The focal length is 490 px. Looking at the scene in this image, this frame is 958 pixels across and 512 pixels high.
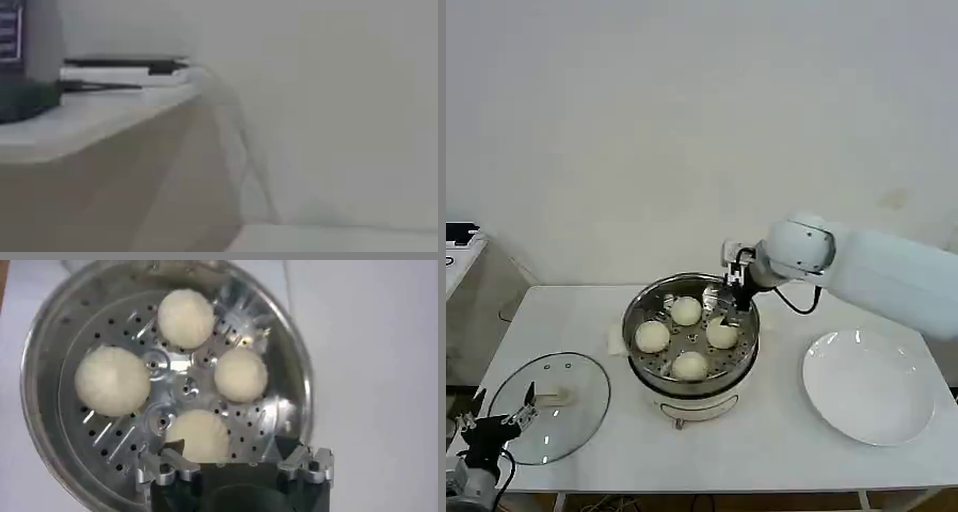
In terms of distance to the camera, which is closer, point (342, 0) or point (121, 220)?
point (342, 0)

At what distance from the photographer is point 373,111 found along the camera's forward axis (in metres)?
0.629

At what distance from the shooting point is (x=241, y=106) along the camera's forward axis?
27.39 inches

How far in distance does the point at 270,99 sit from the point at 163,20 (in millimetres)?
187

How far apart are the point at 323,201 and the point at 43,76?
0.459 meters

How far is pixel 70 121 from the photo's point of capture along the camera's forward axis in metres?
0.479

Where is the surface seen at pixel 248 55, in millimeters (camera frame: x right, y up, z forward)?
(42, 94, 683)

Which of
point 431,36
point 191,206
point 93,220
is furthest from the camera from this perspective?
point 93,220

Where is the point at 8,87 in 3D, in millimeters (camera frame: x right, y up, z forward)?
(-193, 34, 500)

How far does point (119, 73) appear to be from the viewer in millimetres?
661

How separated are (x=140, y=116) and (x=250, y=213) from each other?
257 millimetres

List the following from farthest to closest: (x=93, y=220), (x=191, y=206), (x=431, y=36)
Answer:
(x=93, y=220), (x=191, y=206), (x=431, y=36)

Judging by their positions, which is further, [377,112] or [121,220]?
[121,220]

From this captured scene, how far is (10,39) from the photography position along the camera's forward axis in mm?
756

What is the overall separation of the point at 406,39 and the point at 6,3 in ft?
1.817

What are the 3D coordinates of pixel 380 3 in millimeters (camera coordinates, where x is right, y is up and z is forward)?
(203, 153, 608)

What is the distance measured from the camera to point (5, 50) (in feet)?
2.478

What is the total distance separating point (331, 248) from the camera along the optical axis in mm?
604

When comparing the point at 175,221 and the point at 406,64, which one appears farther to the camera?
the point at 175,221

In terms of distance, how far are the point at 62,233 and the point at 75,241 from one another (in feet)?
0.077

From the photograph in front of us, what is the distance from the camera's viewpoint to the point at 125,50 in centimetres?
74.8

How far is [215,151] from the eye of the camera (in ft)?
2.365

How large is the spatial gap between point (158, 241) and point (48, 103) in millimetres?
329
